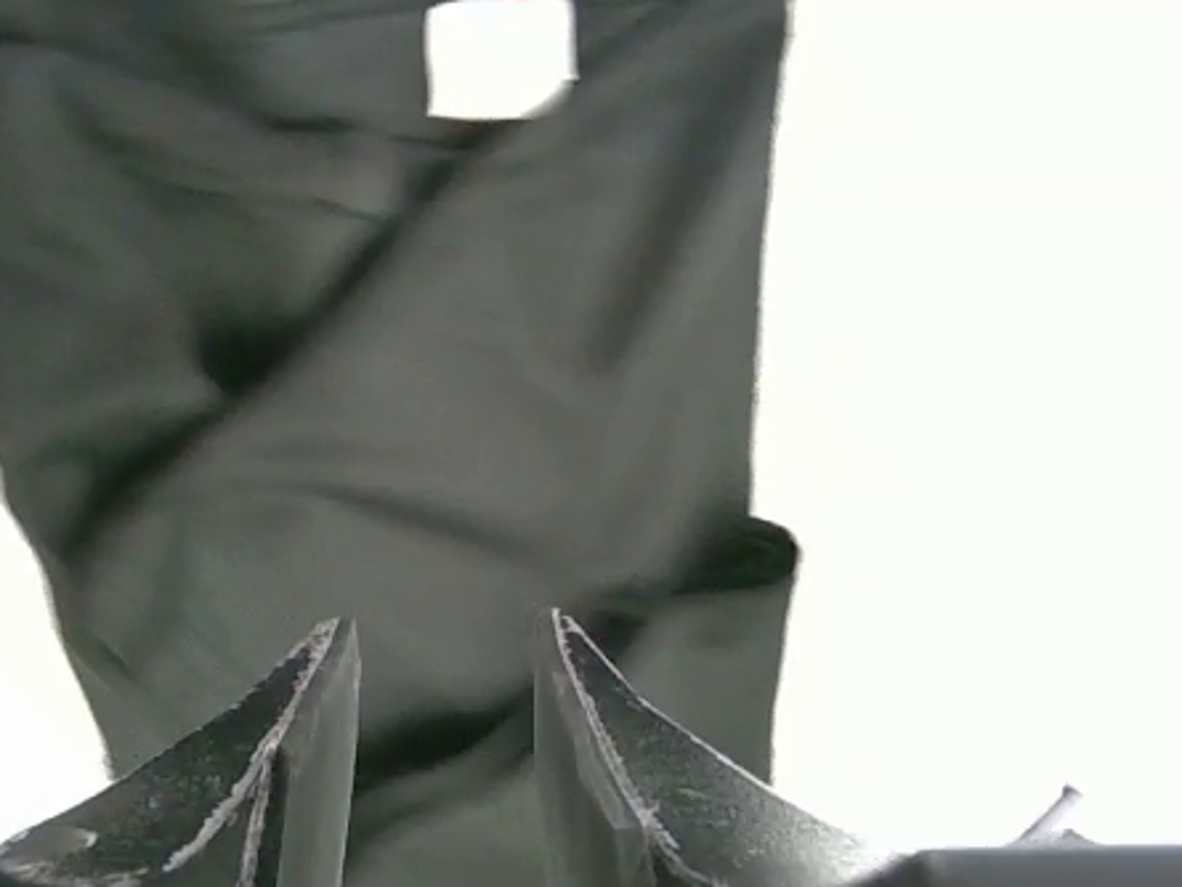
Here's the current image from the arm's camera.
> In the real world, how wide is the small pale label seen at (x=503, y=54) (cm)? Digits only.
2.5
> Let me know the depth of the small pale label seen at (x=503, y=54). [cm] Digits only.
23.5
